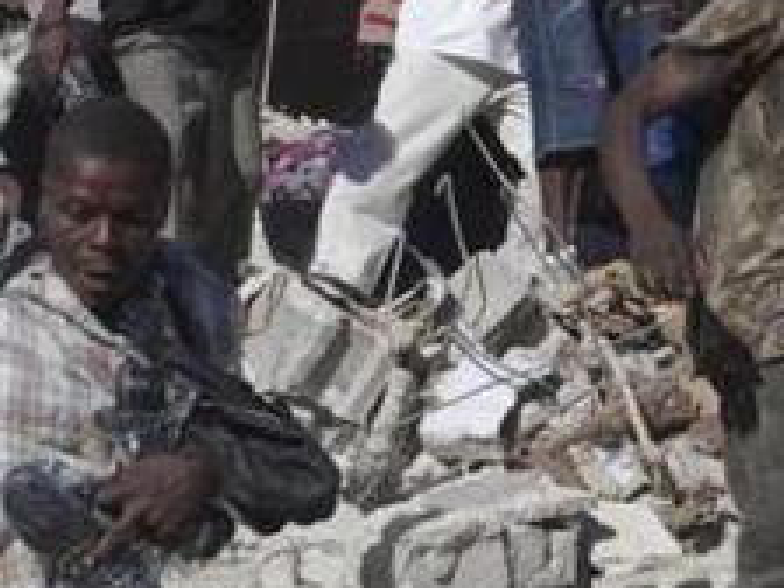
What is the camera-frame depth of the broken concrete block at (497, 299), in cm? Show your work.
Opposite edges: (499, 246), (499, 355)
Real size across the view ≈ 28.4 cm
Size in pixels = 355 - 246 = 109 px
Focal length ≈ 2450 px
Depth = focal length * real size / size in pixels = 2450 * 28.4 / 109 = 638.3 cm
